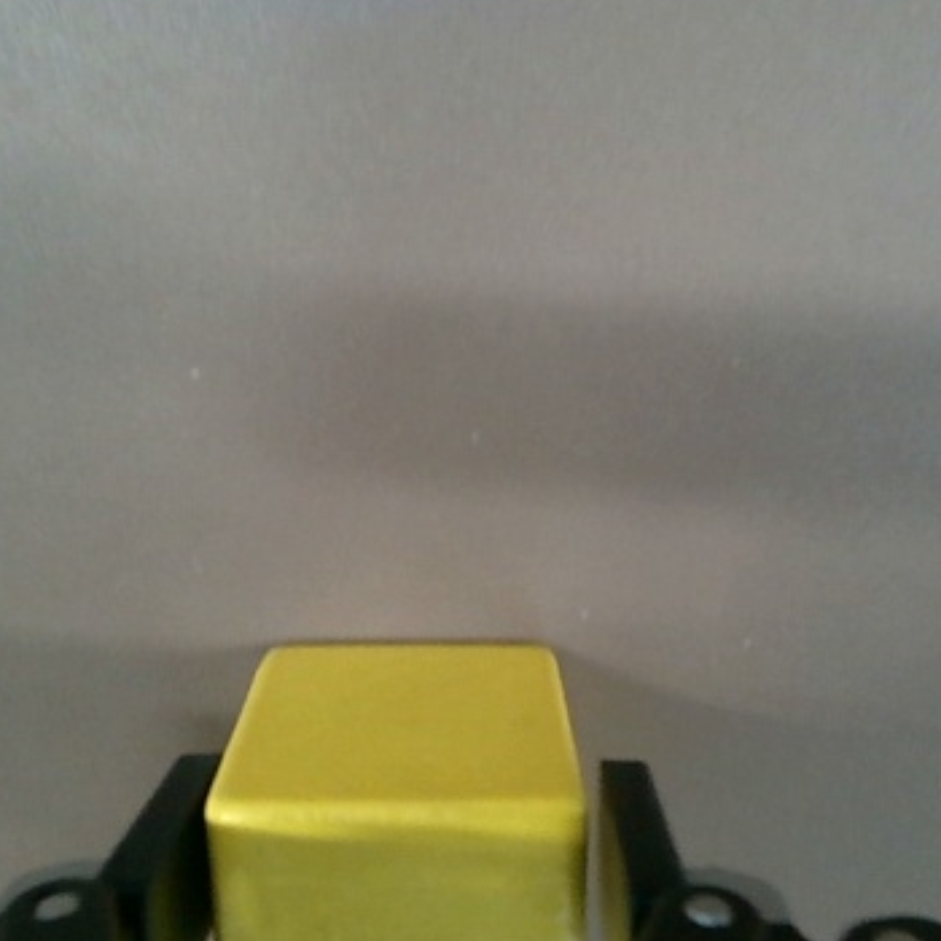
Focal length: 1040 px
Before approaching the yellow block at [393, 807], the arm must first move 0.002 metres to the left and 0.015 metres up.
